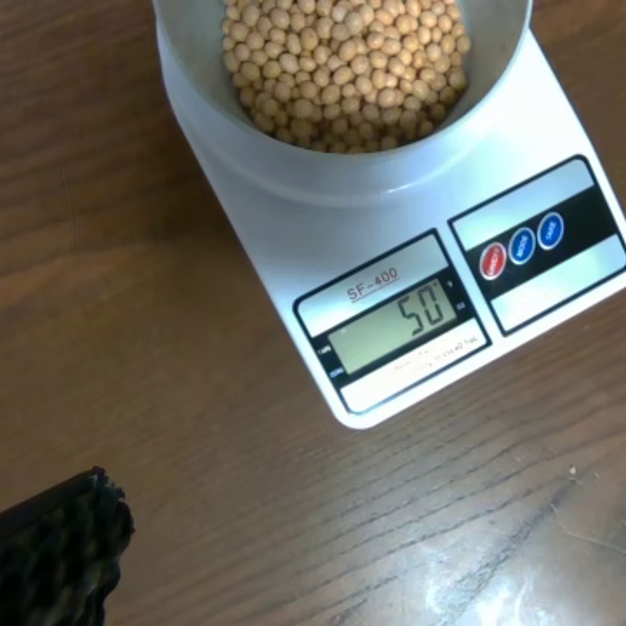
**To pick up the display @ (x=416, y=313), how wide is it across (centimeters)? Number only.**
1.8

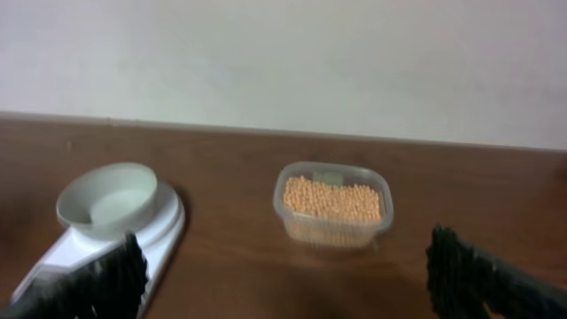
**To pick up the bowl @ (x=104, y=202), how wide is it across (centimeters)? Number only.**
12.4

